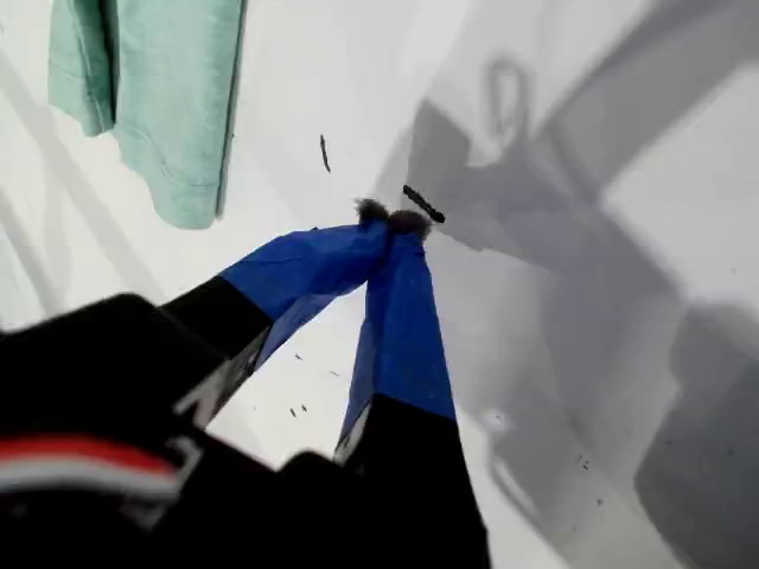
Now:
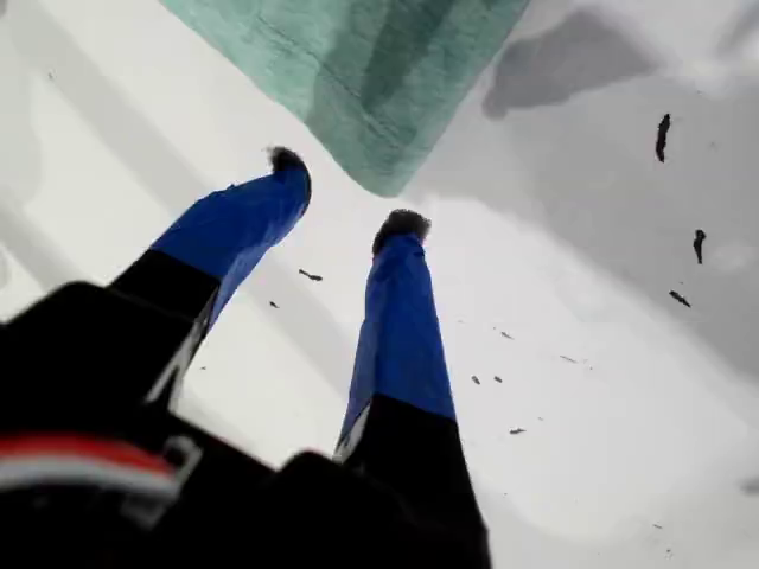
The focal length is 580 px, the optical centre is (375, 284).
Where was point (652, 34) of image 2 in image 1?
[302, 74]
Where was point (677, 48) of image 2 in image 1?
[315, 80]
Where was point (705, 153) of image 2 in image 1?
[347, 159]
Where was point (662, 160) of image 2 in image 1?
[330, 170]
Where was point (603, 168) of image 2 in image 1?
[305, 184]
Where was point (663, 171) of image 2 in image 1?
[333, 179]
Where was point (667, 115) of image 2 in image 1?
[323, 133]
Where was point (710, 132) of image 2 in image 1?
[345, 141]
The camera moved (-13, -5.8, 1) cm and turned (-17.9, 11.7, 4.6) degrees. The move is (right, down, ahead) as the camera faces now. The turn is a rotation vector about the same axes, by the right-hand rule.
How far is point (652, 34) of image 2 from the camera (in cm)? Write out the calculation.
In image 1: (302, 74)
Lens distortion: small
Without the rotation = (302, 74) rotated by (17.9, -11.7, -4.6) degrees = (118, -173)
Disparity in x = 118 - 652 = -534 px
Pixels from centre = 118 - 375 = -257 px
Depth = (focal length · move right - pixels from centre · move ahead) / disparity = (580 · (-13) - (-257) · 1) / (-534) = (-7540 - (-257)) / (-534) = -7283 / (-534) = 13.6 cm
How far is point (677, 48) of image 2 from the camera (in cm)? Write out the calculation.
In image 1: (315, 80)
Lens distortion: small
Without the rotation = (315, 80) rotated by (17.9, -11.7, -4.6) degrees = (137, -164)
Disparity in x = 137 - 677 = -540 px
Pixels from centre = 137 - 375 = -238 px
Depth = (focal length · move right - pixels from centre · move ahead) / disparity = (580 · (-13) - (-238) · 1) / (-540) = (-7540 - (-238)) / (-540) = -7302 / (-540) = 13.5 cm
